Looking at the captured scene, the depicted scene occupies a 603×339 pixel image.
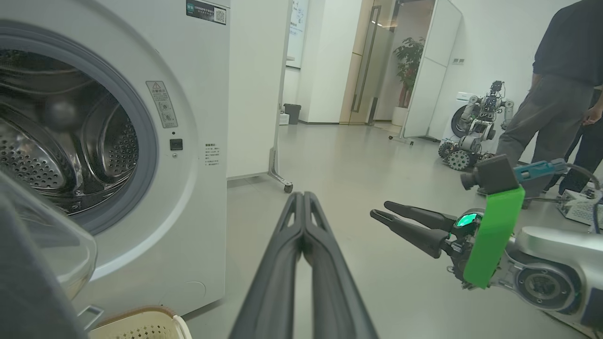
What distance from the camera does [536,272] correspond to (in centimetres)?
17.1

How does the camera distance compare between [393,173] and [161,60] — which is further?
[393,173]

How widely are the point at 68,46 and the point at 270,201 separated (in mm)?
1014

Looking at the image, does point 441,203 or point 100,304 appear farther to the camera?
point 441,203

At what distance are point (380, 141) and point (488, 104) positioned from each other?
1185mm

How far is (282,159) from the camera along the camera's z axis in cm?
189.1

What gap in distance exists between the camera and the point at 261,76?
44.74 inches

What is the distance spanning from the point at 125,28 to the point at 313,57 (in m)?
3.338

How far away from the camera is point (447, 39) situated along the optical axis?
116.54 inches

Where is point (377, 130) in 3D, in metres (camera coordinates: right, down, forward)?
(1.256, -0.570, 3.845)

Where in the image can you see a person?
(556, 98)

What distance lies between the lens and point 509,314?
71.4 centimetres

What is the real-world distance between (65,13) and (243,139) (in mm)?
936

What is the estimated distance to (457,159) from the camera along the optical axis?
92.36 inches

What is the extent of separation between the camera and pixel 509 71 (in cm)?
257.2

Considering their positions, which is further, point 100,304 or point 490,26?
point 490,26

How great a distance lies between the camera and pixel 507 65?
2.578m

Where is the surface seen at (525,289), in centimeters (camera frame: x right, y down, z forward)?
(17.8, 9.9, 17.6)
